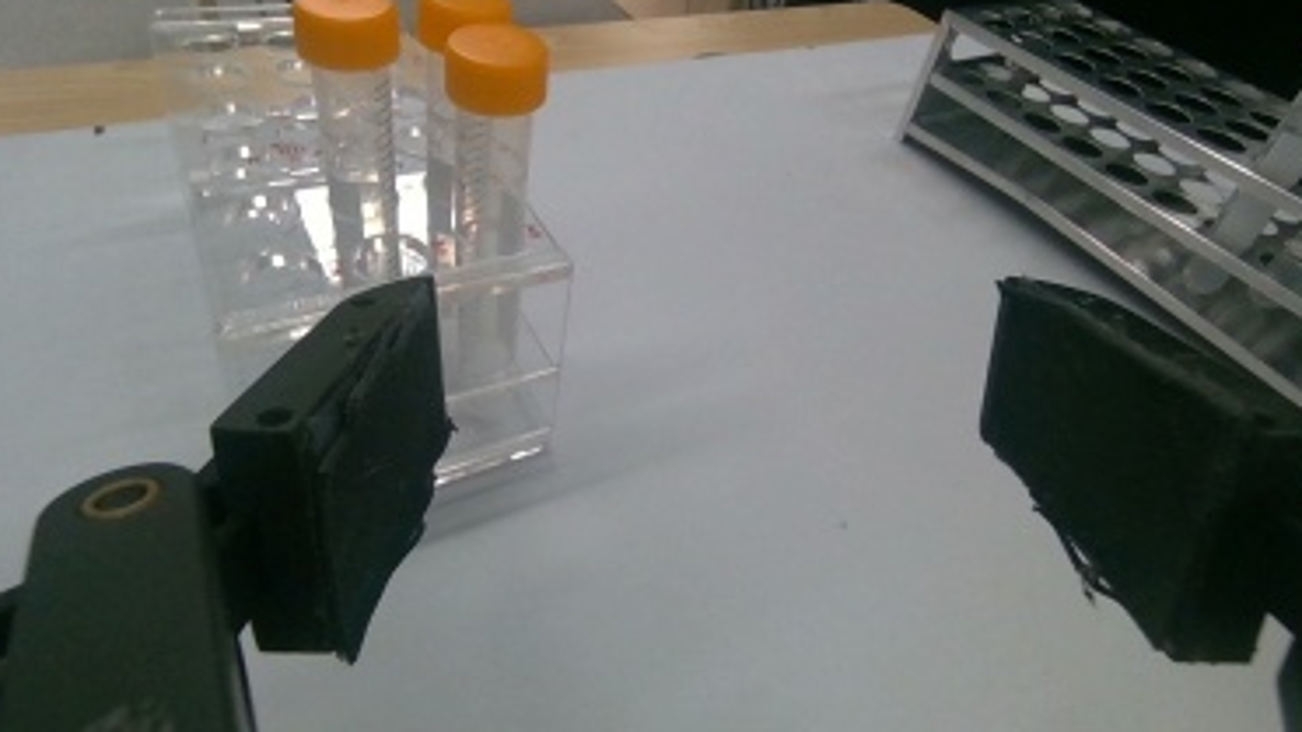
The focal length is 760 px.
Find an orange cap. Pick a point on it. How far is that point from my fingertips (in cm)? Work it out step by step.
Where the fingertips would meet: pixel (703, 325), depth ≈ 11.2 cm
Orange cap: pixel (344, 15), depth ≈ 15.1 cm
Forward = object depth − fingertip depth = 15.1 − 11.2 = 3.9 cm
Right of the fingertips ≈ -6.8 cm
Down from the fingertips ≈ -6.1 cm
Total distance = √(forward² + right² + down²) = √(3.9² + (-6.8)² + (-6.1)²) = 9.9 cm
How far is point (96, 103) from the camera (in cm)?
36.1
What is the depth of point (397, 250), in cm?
17.7
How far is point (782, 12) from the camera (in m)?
0.59
